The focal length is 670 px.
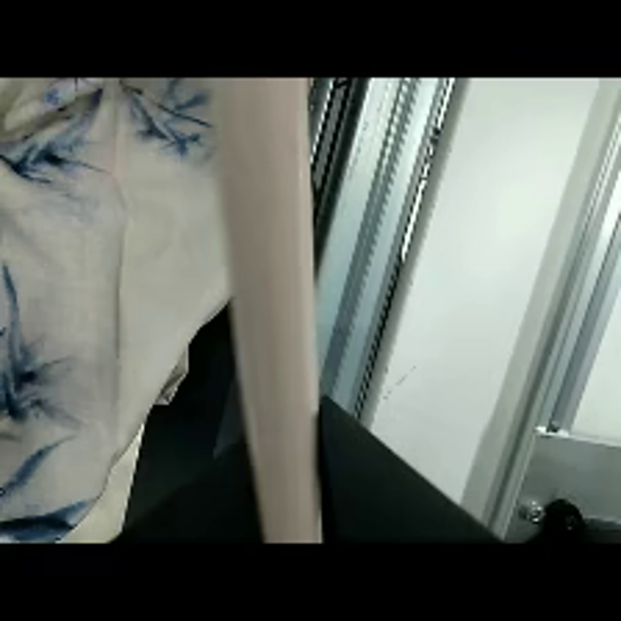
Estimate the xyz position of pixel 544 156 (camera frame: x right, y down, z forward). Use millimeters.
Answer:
(116, -75, 303)

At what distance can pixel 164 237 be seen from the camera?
254 mm

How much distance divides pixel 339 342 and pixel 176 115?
123 mm

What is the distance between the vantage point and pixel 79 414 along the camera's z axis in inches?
9.32

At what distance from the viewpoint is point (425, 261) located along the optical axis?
1.005 feet

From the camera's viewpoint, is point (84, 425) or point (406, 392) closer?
point (84, 425)

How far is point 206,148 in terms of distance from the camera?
267 mm

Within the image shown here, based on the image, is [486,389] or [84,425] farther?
[486,389]

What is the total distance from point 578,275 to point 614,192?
4.0cm

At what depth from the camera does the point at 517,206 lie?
12.06 inches

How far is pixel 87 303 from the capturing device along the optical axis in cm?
23.4

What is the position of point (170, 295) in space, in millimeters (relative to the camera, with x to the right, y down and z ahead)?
(-44, -10, 248)

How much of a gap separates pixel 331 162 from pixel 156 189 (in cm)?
8.3

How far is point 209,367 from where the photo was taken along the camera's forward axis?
1.006 feet

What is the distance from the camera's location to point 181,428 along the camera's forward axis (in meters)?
0.311

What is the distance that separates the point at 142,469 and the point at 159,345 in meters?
0.096

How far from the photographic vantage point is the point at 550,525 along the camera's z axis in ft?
1.053

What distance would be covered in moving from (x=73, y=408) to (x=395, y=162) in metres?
0.174

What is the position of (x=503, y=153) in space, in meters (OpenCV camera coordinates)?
(0.096, -0.075, 0.300)

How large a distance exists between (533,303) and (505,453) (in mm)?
76

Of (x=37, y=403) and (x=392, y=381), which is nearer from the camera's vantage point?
(x=37, y=403)
